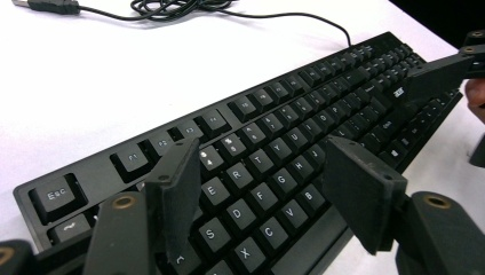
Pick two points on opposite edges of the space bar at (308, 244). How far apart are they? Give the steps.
Physical size ≈ 1.6 cm
Edge pixels: (301, 238), (321, 257)
Size in the image = √((321 - 301)² + (257 - 238)²) = 28 px
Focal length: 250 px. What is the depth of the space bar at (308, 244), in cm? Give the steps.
Distance from the camera = focal length · physical size / size in the image = 250 · 1.6 / 28 = 14.3 cm
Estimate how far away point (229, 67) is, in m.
0.24
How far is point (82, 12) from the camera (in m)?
0.22
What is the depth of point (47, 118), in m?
0.16
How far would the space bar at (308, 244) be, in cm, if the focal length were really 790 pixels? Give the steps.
Distance from the camera = focal length · physical size / size in the image = 790 · 1.6 / 28 = 45.1 cm
